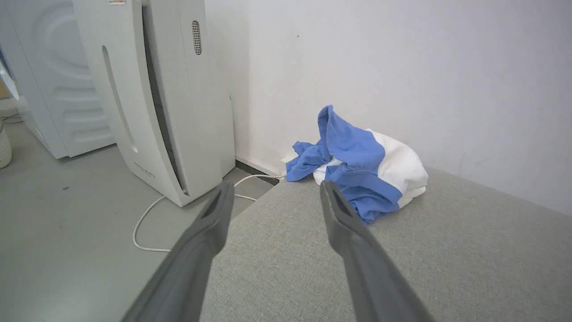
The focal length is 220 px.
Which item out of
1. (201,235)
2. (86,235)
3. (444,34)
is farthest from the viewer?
(86,235)

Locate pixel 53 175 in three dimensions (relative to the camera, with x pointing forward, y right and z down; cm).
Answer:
(101.8, -110.9, 9.4)

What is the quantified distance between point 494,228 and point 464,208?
44 mm

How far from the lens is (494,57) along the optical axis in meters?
0.43

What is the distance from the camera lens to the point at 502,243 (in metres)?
0.26

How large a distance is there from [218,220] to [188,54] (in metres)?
0.66

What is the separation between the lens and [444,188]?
0.37 metres

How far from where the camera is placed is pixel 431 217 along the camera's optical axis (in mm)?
304

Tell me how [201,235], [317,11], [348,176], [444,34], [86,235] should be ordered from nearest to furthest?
[201,235]
[348,176]
[444,34]
[317,11]
[86,235]

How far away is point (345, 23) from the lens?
1.883 ft

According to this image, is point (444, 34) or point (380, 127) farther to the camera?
point (380, 127)

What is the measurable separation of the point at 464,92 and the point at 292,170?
0.44 m

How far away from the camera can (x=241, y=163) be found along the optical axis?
1118 mm

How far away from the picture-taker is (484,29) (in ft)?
1.40

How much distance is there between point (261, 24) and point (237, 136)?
1.593 feet

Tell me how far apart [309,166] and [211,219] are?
0.31 meters

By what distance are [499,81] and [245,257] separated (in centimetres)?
60.5

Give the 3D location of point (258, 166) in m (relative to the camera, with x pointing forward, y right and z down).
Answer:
(1.048, -0.121, 0.053)

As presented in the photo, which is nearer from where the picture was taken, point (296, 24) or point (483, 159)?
point (483, 159)

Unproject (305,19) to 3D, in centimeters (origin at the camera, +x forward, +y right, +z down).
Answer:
(62.7, 6.5, -39.4)

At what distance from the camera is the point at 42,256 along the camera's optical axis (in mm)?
649

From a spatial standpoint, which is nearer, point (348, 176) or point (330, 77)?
point (348, 176)

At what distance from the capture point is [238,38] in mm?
792
